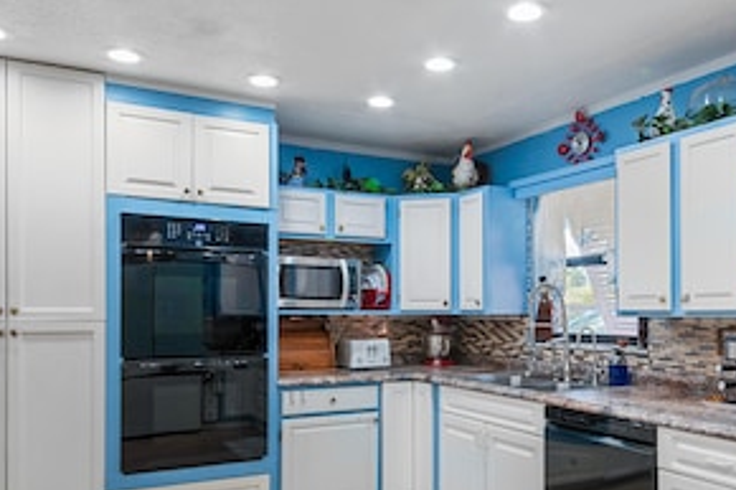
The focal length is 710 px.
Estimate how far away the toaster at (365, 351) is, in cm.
434.0
